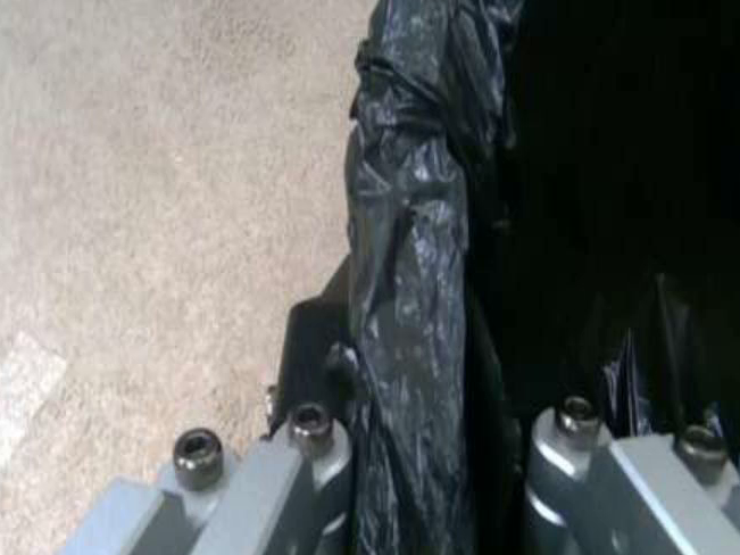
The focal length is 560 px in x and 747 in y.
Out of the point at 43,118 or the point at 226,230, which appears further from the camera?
the point at 43,118

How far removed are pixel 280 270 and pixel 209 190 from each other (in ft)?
0.239

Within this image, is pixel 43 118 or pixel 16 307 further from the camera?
pixel 43 118

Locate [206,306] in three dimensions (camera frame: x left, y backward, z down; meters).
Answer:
(0.104, -0.352, 0.014)

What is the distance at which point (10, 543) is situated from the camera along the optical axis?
0.305 meters

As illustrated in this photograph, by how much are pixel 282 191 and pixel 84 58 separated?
20.0cm

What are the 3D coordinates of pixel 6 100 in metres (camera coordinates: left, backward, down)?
(0.289, -0.430, -0.106)

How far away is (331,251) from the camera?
359mm

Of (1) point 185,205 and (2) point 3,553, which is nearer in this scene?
(2) point 3,553

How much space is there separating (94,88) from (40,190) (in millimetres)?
75

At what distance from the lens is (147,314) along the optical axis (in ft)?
1.157

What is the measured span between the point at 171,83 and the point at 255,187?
105 millimetres

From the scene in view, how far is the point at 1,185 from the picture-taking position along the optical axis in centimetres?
39.9

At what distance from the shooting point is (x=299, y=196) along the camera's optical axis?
1.232 feet

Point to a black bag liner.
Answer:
[413,233]

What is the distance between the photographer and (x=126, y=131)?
0.408 m

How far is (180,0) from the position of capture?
0.452 m

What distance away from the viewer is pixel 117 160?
39.9cm
